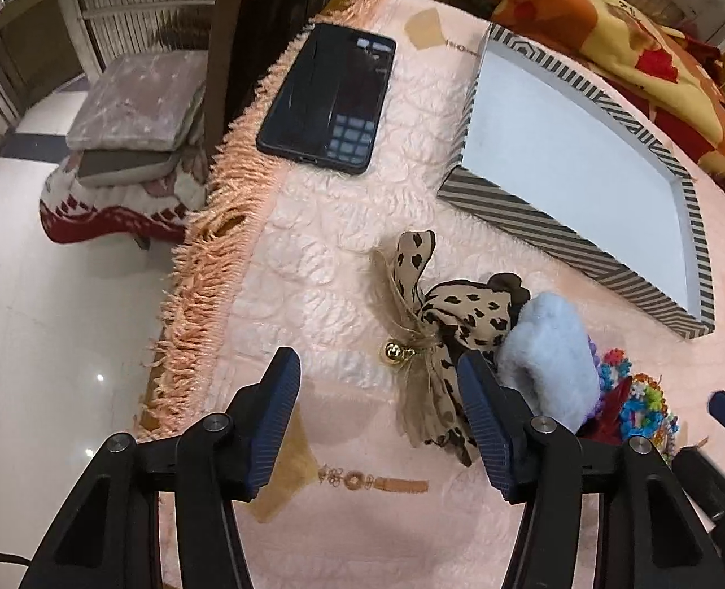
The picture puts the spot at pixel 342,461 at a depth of 0.168m.
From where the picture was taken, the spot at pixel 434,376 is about 0.176m away.
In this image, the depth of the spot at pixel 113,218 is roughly 0.596m.
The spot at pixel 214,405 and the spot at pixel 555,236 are 0.230m apart.
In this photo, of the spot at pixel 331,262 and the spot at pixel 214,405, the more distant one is the spot at pixel 331,262.
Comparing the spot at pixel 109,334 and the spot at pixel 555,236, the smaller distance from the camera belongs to the spot at pixel 555,236.
